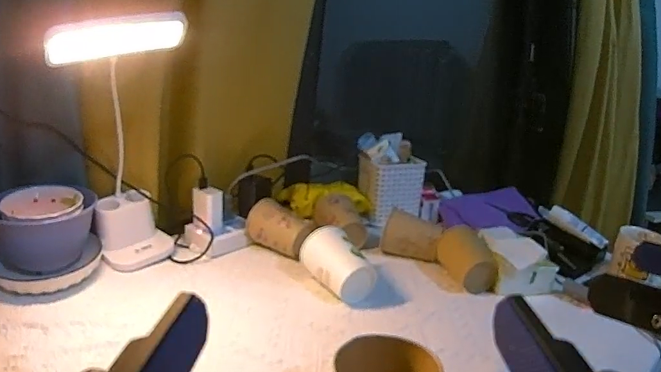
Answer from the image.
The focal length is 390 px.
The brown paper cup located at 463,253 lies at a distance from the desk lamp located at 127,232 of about 45.4 centimetres.
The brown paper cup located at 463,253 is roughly 6.3 centimetres across.
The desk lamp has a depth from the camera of 47.9 centimetres.
